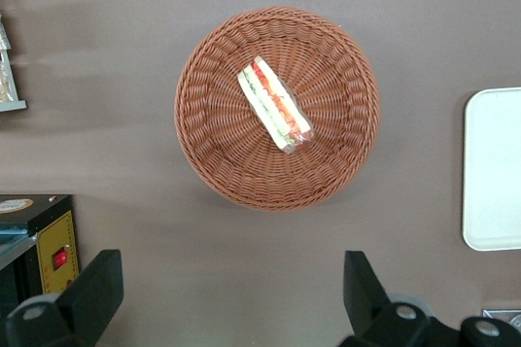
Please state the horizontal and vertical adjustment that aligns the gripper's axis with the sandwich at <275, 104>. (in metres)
Go 0.029 m right and 0.037 m up.

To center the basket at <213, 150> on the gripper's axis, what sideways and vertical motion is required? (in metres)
It's 0.064 m left and 0.041 m down in the gripper's frame.

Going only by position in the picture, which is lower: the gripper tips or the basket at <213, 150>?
The gripper tips are lower in the picture.

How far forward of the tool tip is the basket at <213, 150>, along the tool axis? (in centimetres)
42.0 cm ahead.

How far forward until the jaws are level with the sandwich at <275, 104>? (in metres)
0.339 m or so.

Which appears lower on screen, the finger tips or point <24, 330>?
Point <24, 330> is lower in the picture.

